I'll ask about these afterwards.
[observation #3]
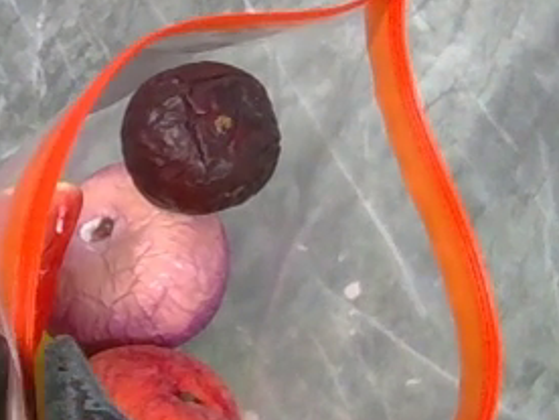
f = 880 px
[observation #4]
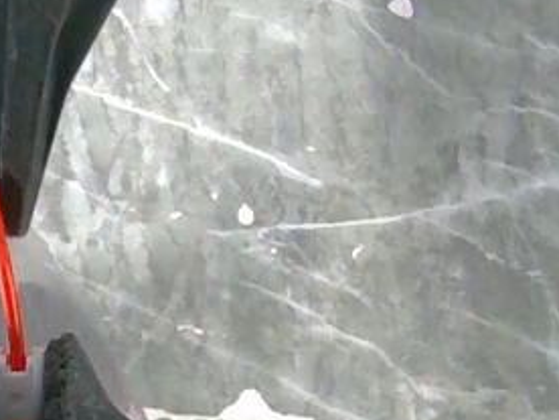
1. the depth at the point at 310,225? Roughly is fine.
37 centimeters.
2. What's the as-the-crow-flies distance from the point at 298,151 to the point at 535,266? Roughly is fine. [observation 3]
12 centimeters.
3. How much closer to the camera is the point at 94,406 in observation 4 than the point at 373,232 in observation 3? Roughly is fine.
31 centimeters.
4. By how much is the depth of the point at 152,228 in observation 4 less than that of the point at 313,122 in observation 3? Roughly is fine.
6 centimeters.
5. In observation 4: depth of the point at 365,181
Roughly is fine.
37 centimeters.
